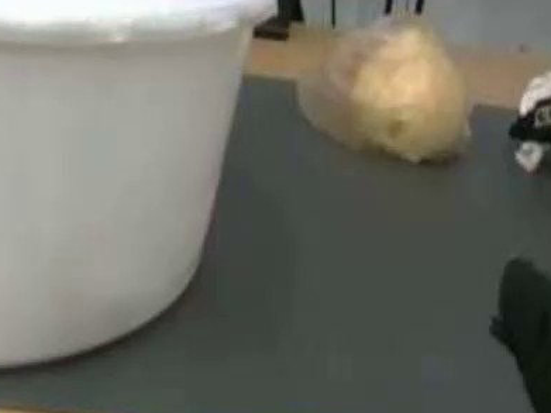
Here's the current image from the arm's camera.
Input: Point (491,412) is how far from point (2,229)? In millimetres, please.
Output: 176 millimetres
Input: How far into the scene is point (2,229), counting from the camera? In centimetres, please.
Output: 19.4 centimetres
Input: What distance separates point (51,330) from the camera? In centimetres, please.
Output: 21.7 centimetres
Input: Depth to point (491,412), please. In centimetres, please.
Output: 25.3 centimetres
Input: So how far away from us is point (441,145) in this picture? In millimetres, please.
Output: 455 millimetres
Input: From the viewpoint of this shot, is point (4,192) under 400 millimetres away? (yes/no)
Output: yes
